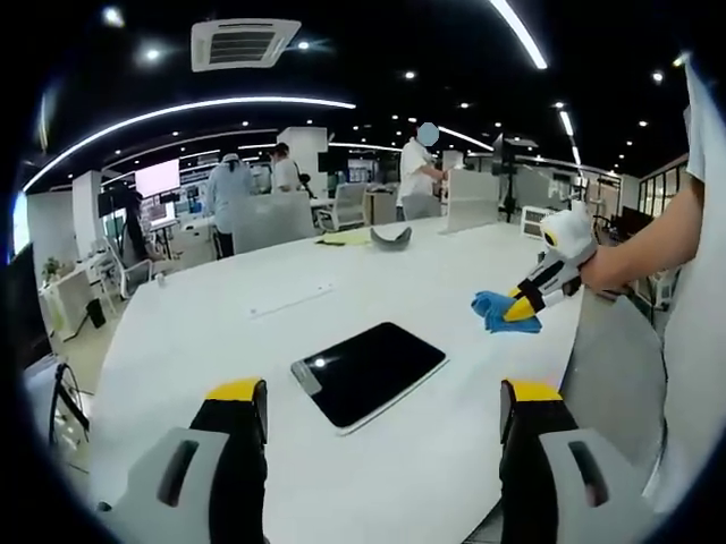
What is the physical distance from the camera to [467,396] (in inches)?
12.51

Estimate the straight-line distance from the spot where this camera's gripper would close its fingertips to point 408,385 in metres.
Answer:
0.251

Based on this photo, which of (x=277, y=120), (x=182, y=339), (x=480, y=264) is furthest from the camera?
(x=277, y=120)

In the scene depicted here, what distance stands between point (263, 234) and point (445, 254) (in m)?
0.890

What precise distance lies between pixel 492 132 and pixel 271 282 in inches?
240.38

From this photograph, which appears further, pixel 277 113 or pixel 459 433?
pixel 277 113

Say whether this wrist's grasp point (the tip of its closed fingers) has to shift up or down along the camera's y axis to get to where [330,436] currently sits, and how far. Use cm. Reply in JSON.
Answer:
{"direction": "down", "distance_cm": 15.7}

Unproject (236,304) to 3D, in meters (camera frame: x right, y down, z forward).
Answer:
(-0.388, 0.073, 0.576)

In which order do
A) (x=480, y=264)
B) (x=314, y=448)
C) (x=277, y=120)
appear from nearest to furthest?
(x=314, y=448) → (x=480, y=264) → (x=277, y=120)

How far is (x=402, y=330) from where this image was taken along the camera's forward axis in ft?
1.564

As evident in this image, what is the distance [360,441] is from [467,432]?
143 millimetres

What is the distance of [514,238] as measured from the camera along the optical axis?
1.262m

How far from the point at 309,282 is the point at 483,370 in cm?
53.4

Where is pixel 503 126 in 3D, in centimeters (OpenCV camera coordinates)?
(285.0, -345.9, 415.5)

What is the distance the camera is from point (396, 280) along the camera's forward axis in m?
0.718

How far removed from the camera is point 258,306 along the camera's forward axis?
1.871 feet

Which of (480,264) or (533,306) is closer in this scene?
(533,306)

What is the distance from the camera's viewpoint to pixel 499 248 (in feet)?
3.451

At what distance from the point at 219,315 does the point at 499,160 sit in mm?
2632

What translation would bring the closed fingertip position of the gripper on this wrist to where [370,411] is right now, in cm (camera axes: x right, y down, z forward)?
(-0.8, 13.5, 17.2)

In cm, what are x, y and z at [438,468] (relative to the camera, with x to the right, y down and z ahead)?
(7.1, 22.7, 21.3)

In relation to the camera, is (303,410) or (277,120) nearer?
(303,410)

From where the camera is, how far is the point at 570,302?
0.553 metres

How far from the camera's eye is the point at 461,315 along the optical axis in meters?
0.532

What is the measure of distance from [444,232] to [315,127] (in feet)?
18.540

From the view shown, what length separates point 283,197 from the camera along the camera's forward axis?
3.834 feet

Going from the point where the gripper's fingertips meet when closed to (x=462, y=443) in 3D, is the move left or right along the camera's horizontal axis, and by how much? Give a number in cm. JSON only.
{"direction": "right", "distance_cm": 11.0}
